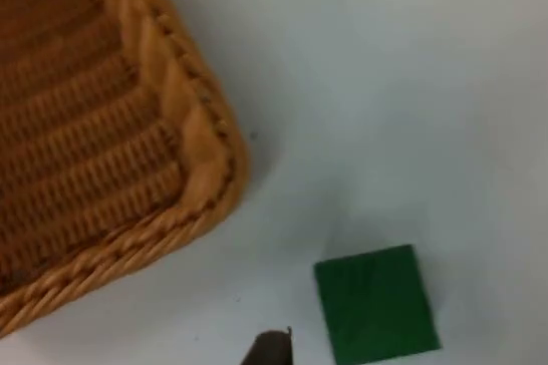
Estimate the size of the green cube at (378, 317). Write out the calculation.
Physical size ≈ 4.7 cm
Opposite edges: (366, 253), (387, 358)
Apparent size = √((387 - 366)² + (358 - 253)²) = 107 px
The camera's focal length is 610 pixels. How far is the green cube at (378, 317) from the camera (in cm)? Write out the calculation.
Depth = focal length × physical size / apparent size = 610 × 4.7 / 107 = 26.8 cm
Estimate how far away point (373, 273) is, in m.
0.280
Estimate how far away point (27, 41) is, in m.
0.349
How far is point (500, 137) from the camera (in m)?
0.346
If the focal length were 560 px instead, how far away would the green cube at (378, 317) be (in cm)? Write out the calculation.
Depth = focal length × physical size / apparent size = 560 × 4.7 / 107 = 24.6 cm
